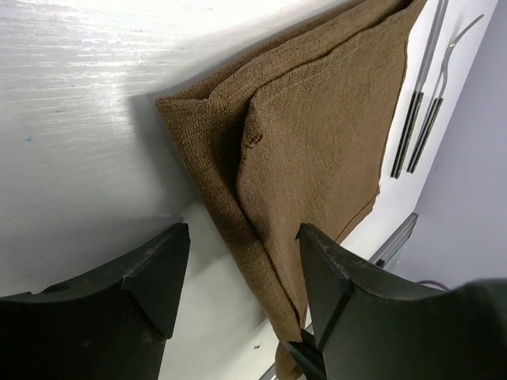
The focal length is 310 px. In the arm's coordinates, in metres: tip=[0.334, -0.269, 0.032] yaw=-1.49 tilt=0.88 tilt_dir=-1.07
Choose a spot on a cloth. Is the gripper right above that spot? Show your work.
Cloth: at (279, 136)
Where the gripper would land: (243, 228)
Offset right in the picture ~ 0.035 m
Offset up in the picture ~ 0.034 m
Picture right, in the arm's axes = (cos(yaw), sin(yaw)) = (cos(-1.49), sin(-1.49)) = (0.081, -0.997)
Picture up, in the arm's axes = (-sin(yaw), cos(yaw)) = (0.997, 0.081)
Move = offset right * picture right + offset up * picture up = 0.035 * (0.081, -0.997) + 0.034 * (0.997, 0.081) = (0.037, -0.032) m
New position = tip + move = (0.334, -0.269) + (0.037, -0.032) = (0.371, -0.301) m
Distance to move = sqrt(0.037**2 + (-0.032)**2) = 0.049 m
Lined up (within 0.02 m)? 0.049 >= 0.02, so no
